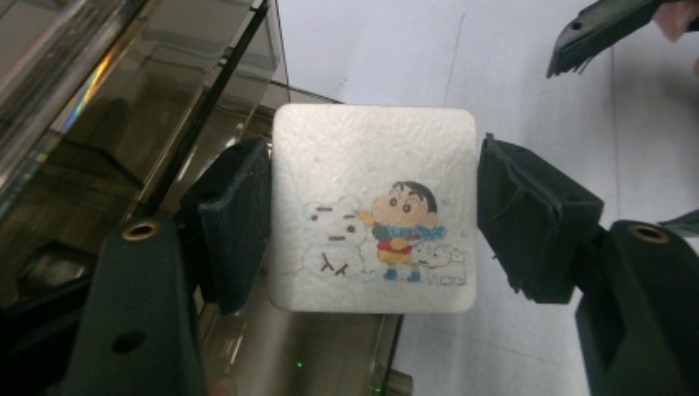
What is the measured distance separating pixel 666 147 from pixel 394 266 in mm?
199

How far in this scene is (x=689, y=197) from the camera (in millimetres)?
183

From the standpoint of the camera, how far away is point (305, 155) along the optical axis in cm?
9.1

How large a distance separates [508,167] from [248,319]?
0.112 meters

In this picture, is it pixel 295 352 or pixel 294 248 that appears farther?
pixel 295 352

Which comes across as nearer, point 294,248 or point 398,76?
point 294,248

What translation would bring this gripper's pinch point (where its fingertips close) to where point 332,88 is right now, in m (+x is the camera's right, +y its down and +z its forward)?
(-0.014, -0.055, 0.087)

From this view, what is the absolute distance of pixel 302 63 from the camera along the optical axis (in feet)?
0.657

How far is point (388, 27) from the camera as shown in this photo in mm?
217

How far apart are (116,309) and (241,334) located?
0.317ft

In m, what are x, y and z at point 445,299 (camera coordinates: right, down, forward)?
(0.024, 0.026, 0.091)

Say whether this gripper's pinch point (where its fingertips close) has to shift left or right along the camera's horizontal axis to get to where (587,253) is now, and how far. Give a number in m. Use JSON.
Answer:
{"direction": "right", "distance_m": 0.041}

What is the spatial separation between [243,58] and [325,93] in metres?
0.080

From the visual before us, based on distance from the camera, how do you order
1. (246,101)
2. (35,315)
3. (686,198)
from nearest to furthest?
1. (35,315)
2. (246,101)
3. (686,198)

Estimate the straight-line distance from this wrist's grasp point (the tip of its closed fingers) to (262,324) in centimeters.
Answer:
7.6

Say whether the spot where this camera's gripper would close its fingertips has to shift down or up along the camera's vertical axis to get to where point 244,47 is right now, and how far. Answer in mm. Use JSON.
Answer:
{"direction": "up", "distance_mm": 45}

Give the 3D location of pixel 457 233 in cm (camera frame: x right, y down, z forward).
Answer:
(2.7, 0.9, 9.1)

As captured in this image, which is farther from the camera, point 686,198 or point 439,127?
point 686,198

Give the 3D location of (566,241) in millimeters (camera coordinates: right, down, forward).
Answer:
(42, 8, 70)

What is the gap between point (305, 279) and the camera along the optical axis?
8.9 centimetres

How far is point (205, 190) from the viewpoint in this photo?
2.81 inches

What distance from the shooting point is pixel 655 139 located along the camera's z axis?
19.7 centimetres

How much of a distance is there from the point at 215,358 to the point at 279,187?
0.085 metres

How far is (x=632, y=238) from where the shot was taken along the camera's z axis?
64 millimetres

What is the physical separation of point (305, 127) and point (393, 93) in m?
0.118

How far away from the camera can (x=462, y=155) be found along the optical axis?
93 millimetres

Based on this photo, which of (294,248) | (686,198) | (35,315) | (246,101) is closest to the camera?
(35,315)
